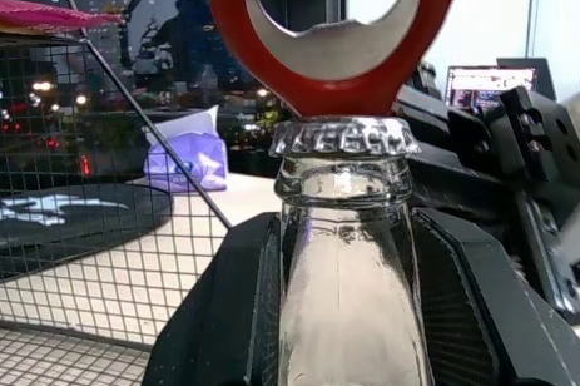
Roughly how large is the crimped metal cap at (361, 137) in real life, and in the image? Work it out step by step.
Actual span ≈ 2.4 cm
Opposite edges: (274, 137), (412, 137)
Span in pixels = 412 − 274 = 138 px
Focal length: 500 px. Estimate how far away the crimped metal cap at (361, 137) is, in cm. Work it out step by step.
Depth = focal length × actual span ÷ span in pixels = 500 × 2.4 ÷ 138 = 8.7 cm
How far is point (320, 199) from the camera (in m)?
0.084
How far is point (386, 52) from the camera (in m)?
0.079
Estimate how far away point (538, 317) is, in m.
0.064
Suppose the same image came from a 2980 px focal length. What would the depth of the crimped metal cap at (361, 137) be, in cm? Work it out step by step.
Depth = focal length × actual span ÷ span in pixels = 2980 × 2.4 ÷ 138 = 51.8 cm
